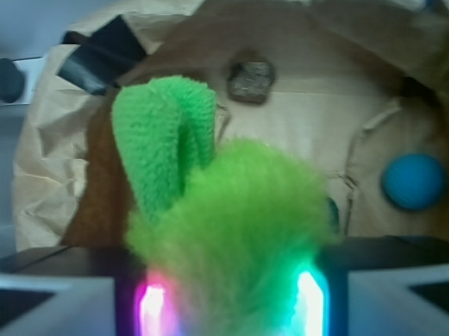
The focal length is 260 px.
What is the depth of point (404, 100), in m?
0.195
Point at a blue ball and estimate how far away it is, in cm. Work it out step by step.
Location: (413, 182)
Edges: (381, 182), (445, 182)
Span in the image = 445 - 381 = 64 px
Physical span ~ 4.2 cm
Distance from the camera = focal length * physical span / span in the image = 260 * 4.2 / 64 = 17.1 cm
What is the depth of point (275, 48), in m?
0.192
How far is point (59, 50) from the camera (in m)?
0.104
